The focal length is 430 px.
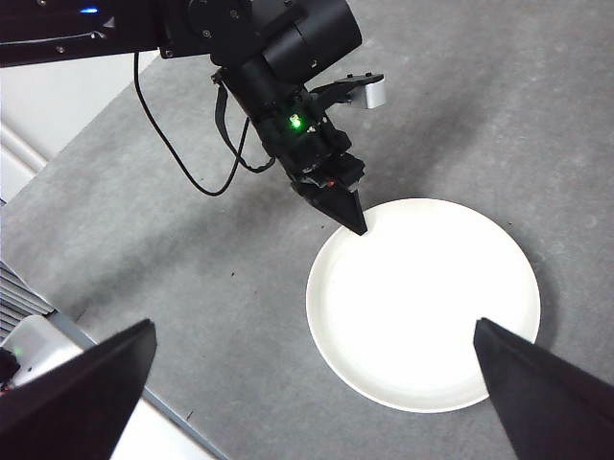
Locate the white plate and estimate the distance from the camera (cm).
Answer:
(422, 302), 42.3 cm

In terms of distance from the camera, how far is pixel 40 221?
668 mm

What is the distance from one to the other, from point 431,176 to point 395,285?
0.468 ft

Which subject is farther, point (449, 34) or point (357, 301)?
point (449, 34)

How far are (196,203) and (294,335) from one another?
0.815 feet

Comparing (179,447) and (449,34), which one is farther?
(449,34)

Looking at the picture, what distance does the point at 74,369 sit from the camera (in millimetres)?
92

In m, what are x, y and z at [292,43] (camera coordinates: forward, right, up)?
(0.317, -0.016, 0.135)

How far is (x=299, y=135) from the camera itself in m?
0.356

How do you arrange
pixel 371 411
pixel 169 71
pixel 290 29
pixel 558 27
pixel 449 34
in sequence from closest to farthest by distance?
pixel 290 29 → pixel 371 411 → pixel 558 27 → pixel 449 34 → pixel 169 71

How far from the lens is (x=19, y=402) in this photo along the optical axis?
79 millimetres

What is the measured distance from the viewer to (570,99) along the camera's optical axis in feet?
1.640

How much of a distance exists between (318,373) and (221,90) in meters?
0.275

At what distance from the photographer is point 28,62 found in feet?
0.859

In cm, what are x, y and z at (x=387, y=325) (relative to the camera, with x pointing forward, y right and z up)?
(42.1, 7.0, -9.4)

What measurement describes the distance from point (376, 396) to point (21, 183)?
1.356 metres

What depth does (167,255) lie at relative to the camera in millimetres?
556

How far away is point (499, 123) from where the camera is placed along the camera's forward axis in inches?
20.16
